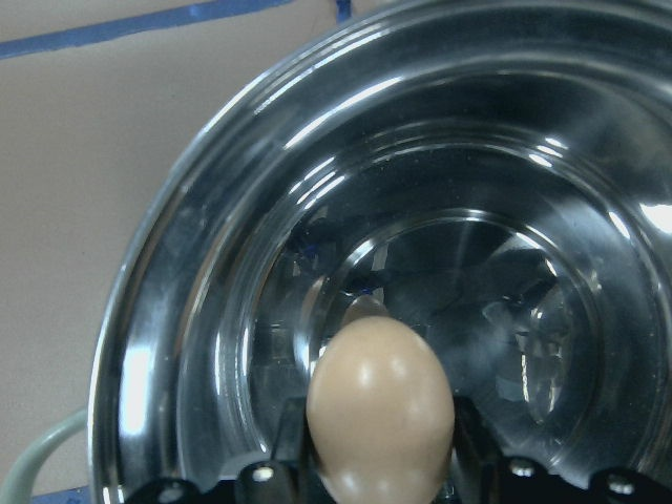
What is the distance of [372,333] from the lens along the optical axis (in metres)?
0.149

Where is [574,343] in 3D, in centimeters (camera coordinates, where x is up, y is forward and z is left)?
(-4.1, 22.1, -10.7)

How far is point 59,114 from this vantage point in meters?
0.256

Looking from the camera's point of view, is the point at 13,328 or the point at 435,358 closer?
the point at 435,358

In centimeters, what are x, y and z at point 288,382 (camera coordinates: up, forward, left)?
(-5.3, 20.1, 2.1)

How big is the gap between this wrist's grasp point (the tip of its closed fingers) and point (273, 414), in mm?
52

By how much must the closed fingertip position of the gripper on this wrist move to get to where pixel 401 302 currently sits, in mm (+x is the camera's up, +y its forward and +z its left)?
(35, 58, -16)

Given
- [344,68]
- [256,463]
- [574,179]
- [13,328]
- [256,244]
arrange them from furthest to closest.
[13,328] → [574,179] → [256,244] → [344,68] → [256,463]

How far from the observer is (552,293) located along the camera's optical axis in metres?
0.220

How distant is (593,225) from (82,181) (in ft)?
0.820

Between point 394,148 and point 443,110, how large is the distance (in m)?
0.027

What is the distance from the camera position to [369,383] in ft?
0.451

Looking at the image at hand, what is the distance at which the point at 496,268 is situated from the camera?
0.220 metres

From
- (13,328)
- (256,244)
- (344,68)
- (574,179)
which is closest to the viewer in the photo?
(344,68)

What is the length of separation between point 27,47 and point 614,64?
10.83 inches

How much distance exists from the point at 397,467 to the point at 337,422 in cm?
2.0

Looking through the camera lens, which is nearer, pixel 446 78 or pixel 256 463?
pixel 256 463

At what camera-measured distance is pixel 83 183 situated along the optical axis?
25.6cm

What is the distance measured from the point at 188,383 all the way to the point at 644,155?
0.173m

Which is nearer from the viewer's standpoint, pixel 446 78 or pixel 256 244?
pixel 446 78

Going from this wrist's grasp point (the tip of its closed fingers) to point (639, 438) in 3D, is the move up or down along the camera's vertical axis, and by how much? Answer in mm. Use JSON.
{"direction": "down", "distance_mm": 24}

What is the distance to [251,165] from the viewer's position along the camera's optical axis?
139mm

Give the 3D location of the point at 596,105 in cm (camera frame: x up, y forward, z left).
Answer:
(4.9, 16.1, -8.5)

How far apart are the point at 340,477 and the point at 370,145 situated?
118 mm

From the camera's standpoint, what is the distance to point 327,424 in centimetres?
13.7

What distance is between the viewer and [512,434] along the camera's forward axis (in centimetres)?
22.0

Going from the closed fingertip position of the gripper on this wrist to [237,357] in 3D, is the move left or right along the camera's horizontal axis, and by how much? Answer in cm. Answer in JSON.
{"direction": "left", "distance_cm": 5.0}
